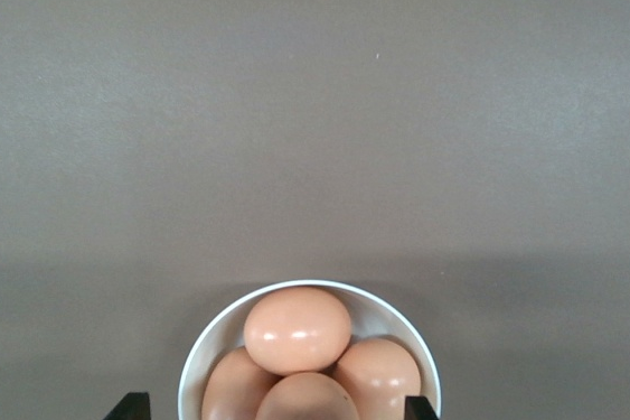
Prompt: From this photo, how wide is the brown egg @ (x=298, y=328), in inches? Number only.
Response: 2.0

